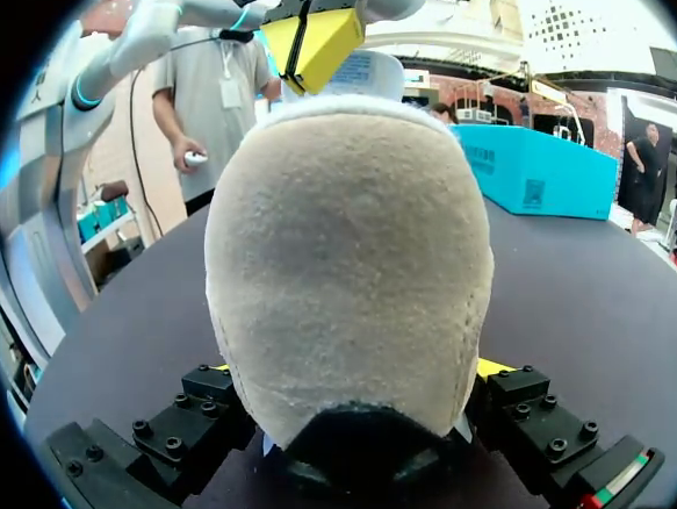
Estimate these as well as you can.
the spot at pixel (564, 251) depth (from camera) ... 199 millimetres
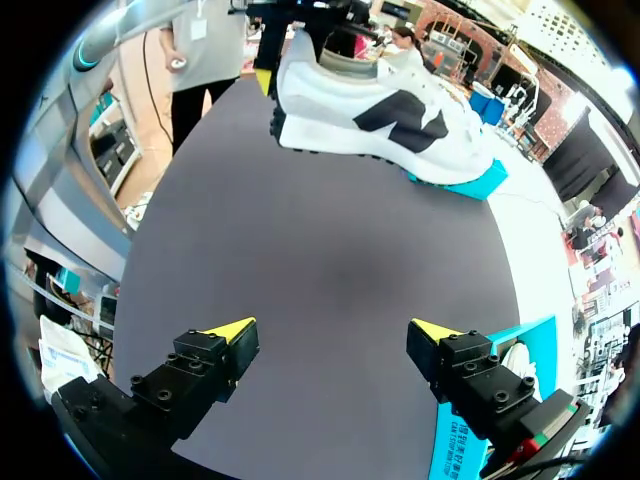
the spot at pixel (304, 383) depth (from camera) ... 274 millimetres
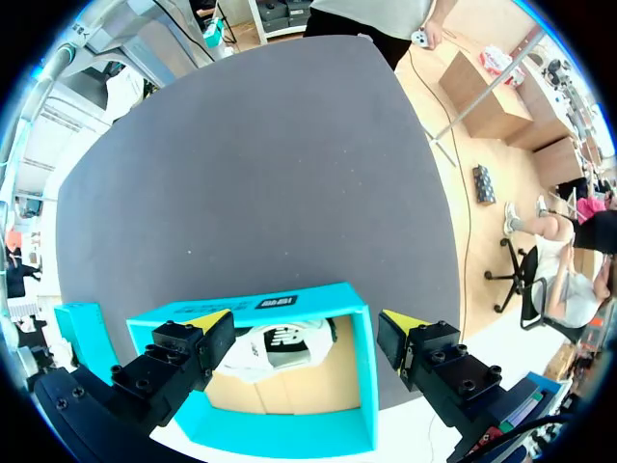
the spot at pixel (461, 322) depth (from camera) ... 1010 millimetres
